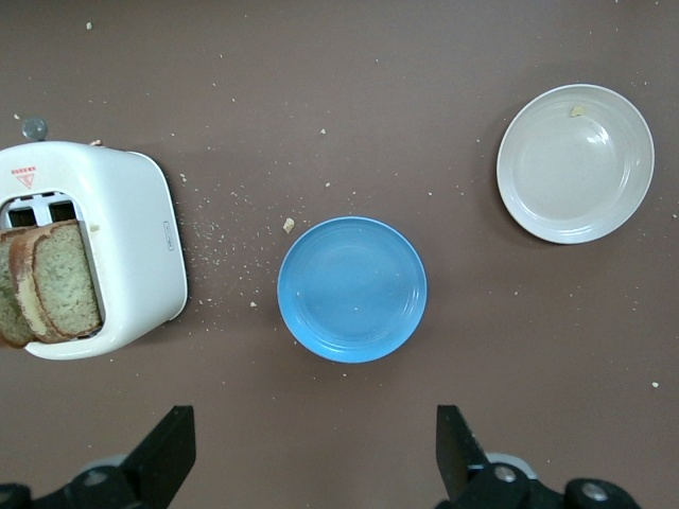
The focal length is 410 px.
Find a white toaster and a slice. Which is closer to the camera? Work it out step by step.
White toaster: at (53, 180), depth ≈ 39.6 cm
Slice: at (48, 260), depth ≈ 35.9 cm
Comparison: 35.9 < 39.6
Closer to the camera: slice
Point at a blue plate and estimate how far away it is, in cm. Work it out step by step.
Pixel: (352, 280)
Opposite edges: (278, 289), (425, 289)
Size in the image = 425 - 278 = 147 px
Actual size ≈ 19.7 cm
Depth = focal length × actual size / size in the image = 410 × 19.7 / 147 = 54.9 cm
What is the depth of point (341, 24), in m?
0.522
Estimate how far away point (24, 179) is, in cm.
39.6
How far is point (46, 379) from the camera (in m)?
0.598
